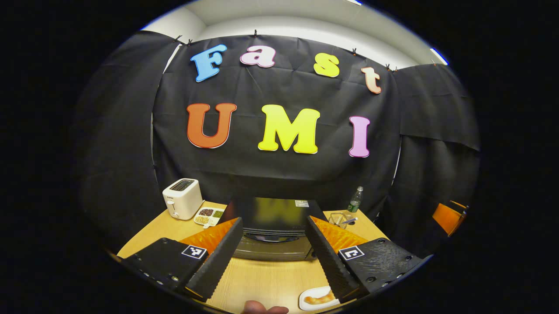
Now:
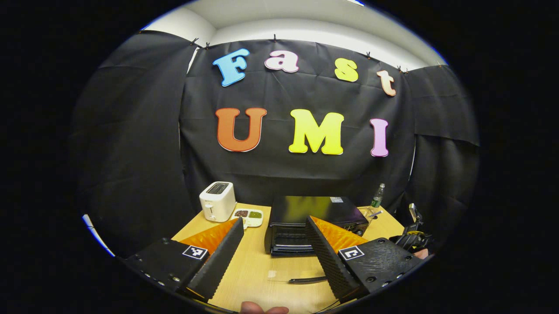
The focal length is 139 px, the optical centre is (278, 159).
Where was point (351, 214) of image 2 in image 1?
hidden
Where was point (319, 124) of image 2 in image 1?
[291, 121]
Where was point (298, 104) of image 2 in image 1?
[271, 99]
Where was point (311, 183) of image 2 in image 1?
[281, 183]
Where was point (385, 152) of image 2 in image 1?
[365, 153]
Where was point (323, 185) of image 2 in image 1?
[295, 186]
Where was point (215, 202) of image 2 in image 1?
[176, 199]
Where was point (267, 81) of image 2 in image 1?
[240, 76]
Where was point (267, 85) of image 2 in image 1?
[239, 80]
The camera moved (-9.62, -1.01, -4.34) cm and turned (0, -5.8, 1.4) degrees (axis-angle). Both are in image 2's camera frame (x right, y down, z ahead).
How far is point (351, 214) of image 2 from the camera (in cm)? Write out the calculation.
Same point in image 1: hidden, so can't triangulate
Depth ≈ 37.5 cm
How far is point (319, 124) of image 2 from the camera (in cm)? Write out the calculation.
Same point in image 1: (291, 121)
Lens distortion: too large to triangulate
Depth ≈ 75.4 cm
